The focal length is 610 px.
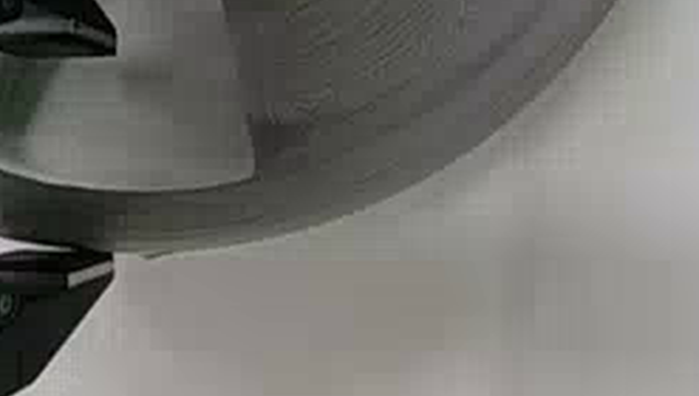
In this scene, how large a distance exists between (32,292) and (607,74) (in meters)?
0.181

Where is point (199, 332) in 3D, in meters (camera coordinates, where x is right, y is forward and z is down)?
(-0.048, 0.203, 0.043)

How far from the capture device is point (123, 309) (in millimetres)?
201

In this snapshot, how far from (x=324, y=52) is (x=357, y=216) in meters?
0.055

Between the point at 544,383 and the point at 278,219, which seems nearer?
the point at 278,219

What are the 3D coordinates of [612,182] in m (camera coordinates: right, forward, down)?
(0.090, 0.206, -0.005)

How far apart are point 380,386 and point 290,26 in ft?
0.393

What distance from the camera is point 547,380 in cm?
21.0

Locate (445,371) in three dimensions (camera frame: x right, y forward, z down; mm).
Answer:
(32, 208, 58)

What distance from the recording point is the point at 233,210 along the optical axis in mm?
152

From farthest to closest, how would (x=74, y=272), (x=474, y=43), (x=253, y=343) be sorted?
(x=253, y=343) → (x=474, y=43) → (x=74, y=272)

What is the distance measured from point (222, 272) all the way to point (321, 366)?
0.045 m

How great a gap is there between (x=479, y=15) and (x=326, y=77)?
0.049m

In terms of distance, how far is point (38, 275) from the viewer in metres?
0.129

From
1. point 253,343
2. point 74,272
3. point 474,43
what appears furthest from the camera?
point 253,343

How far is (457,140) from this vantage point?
5.86 inches

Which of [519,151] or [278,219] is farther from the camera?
[519,151]

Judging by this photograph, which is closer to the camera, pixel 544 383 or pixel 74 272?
pixel 74 272

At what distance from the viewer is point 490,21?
0.584ft

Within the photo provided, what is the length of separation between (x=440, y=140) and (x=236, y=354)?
0.104 meters

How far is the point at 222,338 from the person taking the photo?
0.667 feet

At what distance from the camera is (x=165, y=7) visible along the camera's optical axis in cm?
19.0

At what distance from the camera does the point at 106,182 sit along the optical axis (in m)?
0.192
